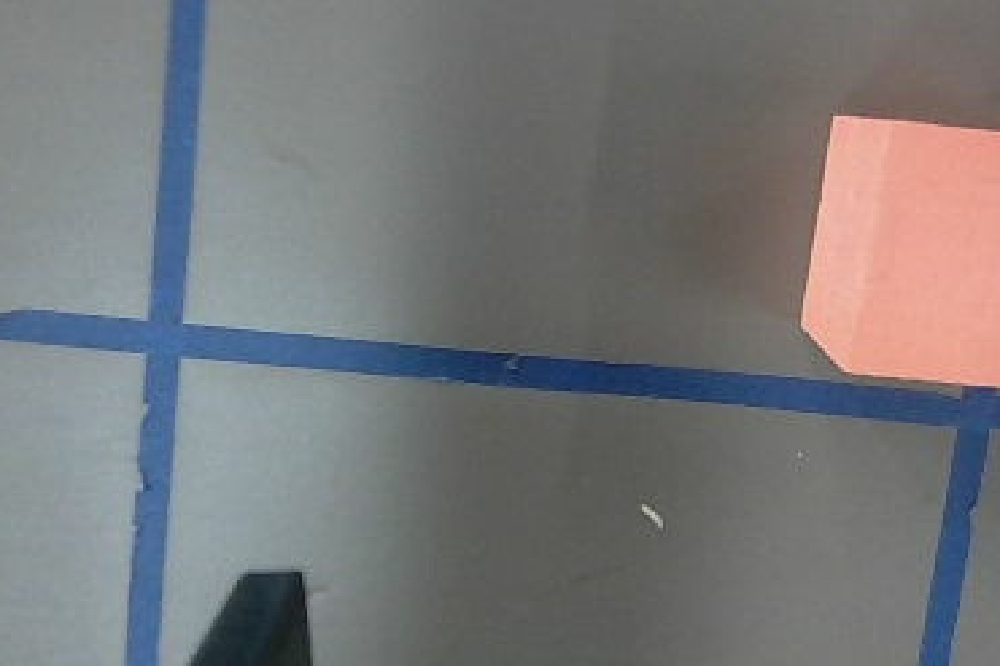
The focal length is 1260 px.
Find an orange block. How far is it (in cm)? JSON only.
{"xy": [958, 233], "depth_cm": 30.6}
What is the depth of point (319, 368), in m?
0.37
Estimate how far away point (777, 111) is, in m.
0.36
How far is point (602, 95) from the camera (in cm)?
35.6
